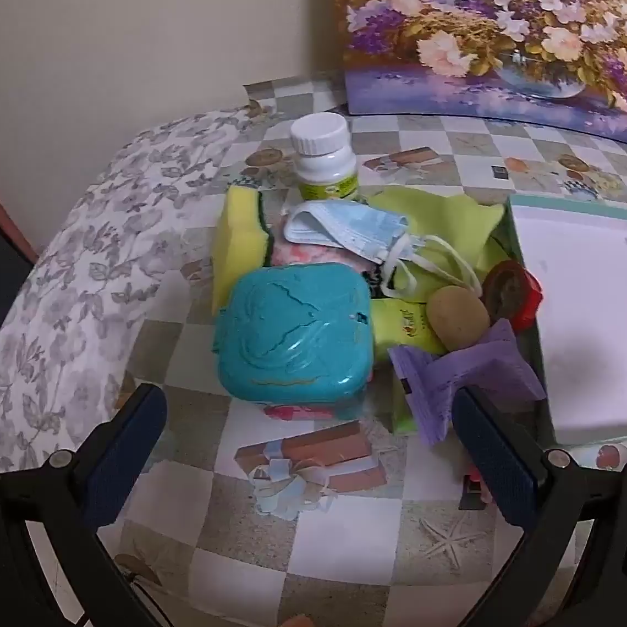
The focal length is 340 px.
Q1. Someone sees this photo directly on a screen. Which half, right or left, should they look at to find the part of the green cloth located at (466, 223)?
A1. right

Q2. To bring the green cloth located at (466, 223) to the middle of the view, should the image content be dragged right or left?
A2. left

